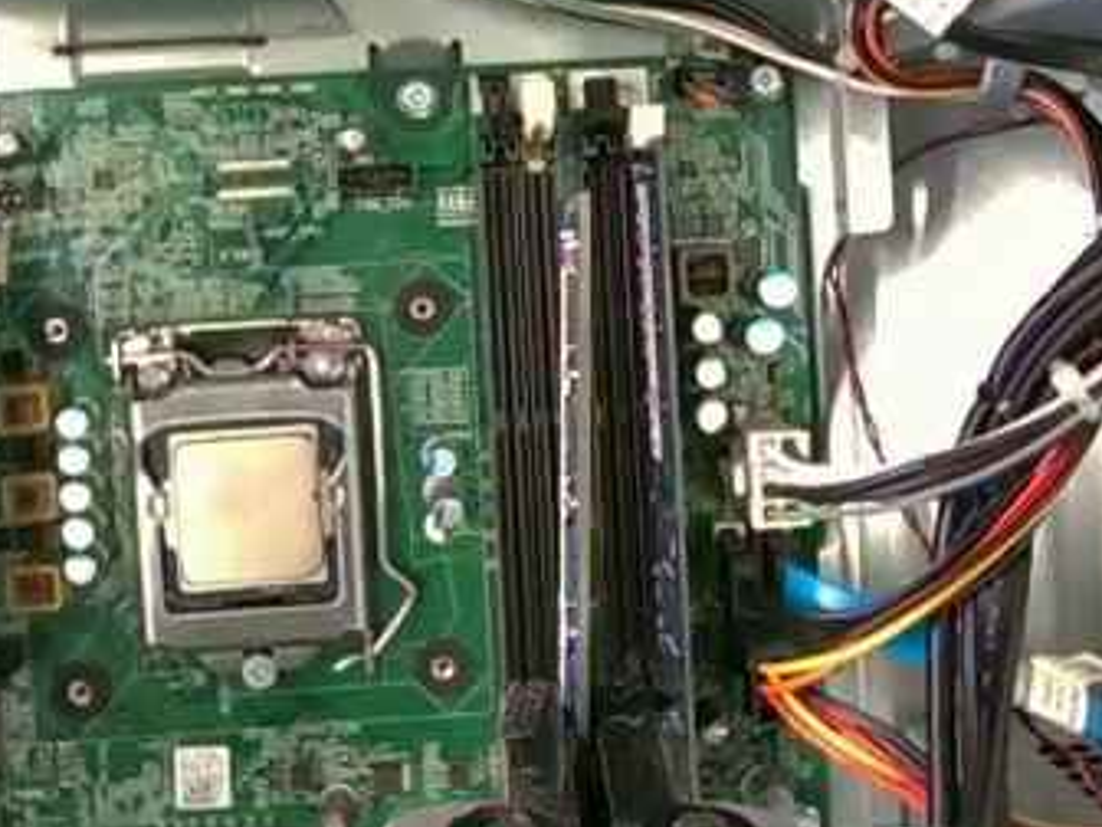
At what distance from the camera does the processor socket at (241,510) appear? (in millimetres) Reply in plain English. The processor socket at (241,510) is at a depth of 264 mm.
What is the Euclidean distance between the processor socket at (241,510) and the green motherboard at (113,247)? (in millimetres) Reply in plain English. The segment joining the processor socket at (241,510) and the green motherboard at (113,247) has a length of 60 mm.
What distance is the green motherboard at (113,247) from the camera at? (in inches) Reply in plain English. The z-distance from the camera to the green motherboard at (113,247) is 10.6 in.
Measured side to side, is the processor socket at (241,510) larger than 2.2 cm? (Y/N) Y
